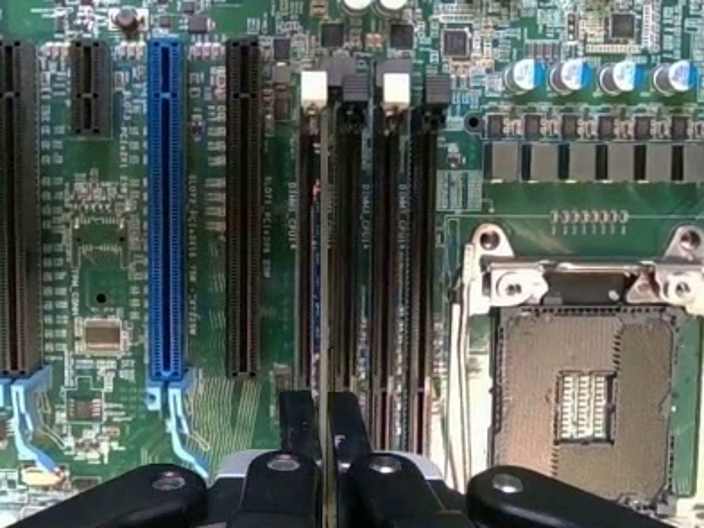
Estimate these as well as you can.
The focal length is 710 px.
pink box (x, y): no pink box visible
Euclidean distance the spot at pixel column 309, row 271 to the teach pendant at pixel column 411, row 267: teach pendant not visible
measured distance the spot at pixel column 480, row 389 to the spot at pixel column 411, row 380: 0.020m
